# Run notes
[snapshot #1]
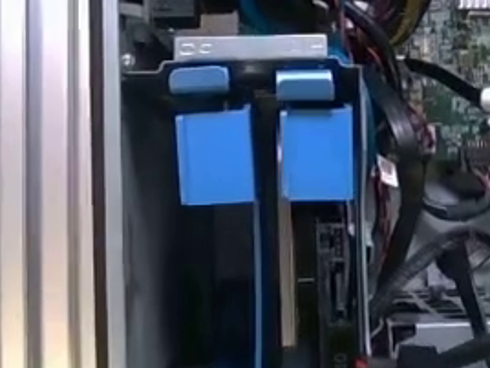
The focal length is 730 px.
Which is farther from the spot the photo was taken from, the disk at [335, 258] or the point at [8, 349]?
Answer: the point at [8, 349]
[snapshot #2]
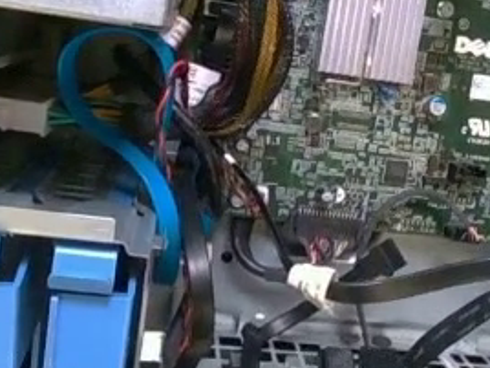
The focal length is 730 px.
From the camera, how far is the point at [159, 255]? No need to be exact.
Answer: about 24 cm
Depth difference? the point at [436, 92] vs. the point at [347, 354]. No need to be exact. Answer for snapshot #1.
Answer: about 13 cm
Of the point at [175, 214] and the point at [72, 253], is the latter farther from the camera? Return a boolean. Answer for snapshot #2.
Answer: false
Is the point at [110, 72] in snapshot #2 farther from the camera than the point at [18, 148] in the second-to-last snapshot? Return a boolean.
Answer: false
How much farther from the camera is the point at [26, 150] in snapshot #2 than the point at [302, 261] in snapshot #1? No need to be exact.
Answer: 4 cm
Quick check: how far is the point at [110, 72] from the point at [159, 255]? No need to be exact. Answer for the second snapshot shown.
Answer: about 7 cm
